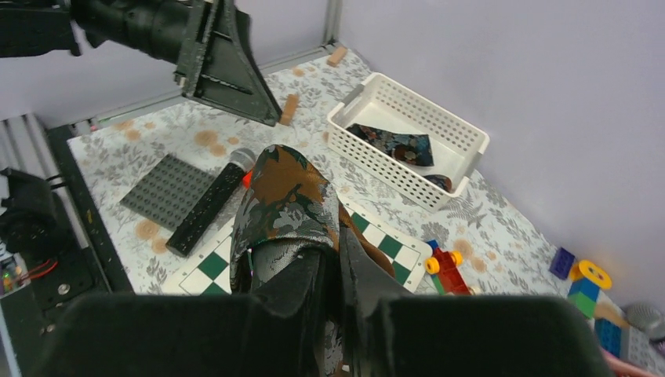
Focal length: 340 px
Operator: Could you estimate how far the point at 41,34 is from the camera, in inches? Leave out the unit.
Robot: 11.1
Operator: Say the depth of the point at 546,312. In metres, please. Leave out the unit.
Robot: 0.033
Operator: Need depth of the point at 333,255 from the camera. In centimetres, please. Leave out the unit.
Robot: 11.1
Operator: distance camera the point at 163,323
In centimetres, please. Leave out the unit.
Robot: 3.2
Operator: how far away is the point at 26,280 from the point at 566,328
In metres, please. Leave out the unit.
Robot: 0.686
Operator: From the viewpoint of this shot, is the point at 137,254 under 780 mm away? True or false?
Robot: true
